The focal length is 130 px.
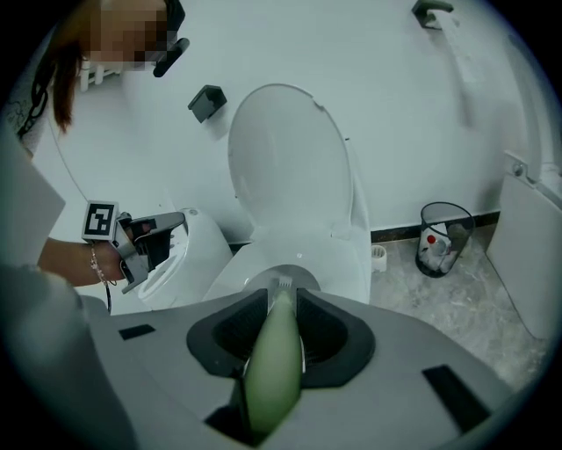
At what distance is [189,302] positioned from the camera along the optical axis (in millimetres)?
558

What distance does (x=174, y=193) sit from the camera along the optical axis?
109.4 cm

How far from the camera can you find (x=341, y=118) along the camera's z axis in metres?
0.416

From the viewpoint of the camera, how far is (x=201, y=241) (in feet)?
2.214

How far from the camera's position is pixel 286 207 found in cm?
39.0

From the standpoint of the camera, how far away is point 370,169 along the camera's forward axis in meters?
0.493

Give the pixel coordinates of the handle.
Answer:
(273, 369)

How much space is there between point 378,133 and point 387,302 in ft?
2.279

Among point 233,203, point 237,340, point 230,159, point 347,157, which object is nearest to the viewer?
point 237,340

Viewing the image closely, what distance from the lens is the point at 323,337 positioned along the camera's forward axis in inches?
2.70

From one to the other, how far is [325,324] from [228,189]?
35.87 inches

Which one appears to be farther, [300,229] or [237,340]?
[300,229]

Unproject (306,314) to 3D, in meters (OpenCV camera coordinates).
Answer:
(0.019, 0.068, 0.088)

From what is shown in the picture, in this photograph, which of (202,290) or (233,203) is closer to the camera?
(202,290)

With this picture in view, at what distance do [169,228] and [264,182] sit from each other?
27.2 centimetres

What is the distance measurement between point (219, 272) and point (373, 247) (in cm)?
86.6

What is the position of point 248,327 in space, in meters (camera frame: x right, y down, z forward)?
(-0.024, 0.072, 0.078)

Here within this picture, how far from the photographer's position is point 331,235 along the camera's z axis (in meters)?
0.290

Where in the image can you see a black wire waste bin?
(443, 236)
